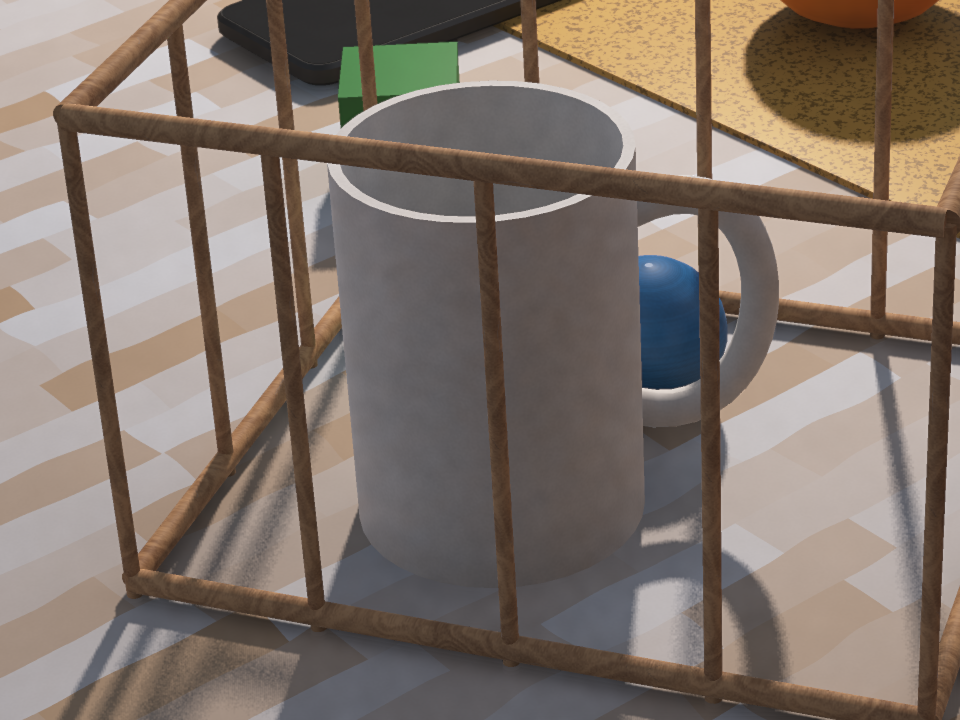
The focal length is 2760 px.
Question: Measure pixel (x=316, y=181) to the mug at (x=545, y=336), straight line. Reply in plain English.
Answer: The direct distance between pixel (x=316, y=181) and the mug at (x=545, y=336) works out to 248 mm.

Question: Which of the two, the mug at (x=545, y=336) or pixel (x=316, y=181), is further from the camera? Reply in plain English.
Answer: Comparing how far the mug at (x=545, y=336) and pixel (x=316, y=181) are from the camera, the farther is pixel (x=316, y=181).

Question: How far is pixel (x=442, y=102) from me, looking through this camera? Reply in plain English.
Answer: The range from the camera to pixel (x=442, y=102) is 712 mm.

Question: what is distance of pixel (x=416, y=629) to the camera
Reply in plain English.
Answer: In camera coordinates, pixel (x=416, y=629) has a depth of 680 mm.

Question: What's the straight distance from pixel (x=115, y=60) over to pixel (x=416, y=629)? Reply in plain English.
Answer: The distance separating pixel (x=115, y=60) and pixel (x=416, y=629) is roughly 157 mm.

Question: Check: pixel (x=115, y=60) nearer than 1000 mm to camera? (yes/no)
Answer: yes

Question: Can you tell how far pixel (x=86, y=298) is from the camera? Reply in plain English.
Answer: In camera coordinates, pixel (x=86, y=298) has a depth of 662 mm.

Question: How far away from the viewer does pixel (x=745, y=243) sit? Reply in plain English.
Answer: Pixel (x=745, y=243) has a depth from the camera of 697 mm.

